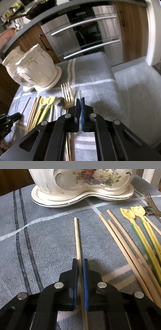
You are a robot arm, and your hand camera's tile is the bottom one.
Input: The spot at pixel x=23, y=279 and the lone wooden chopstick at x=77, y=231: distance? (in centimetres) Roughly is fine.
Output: ~9 cm
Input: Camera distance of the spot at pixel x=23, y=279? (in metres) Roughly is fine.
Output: ~0.12 m
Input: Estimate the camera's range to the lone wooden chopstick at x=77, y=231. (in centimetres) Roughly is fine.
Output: ~16 cm
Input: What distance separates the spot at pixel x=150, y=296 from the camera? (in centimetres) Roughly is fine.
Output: ~11 cm
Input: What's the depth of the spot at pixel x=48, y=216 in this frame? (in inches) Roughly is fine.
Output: ~7 in
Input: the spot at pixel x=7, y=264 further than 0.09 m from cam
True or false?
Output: True
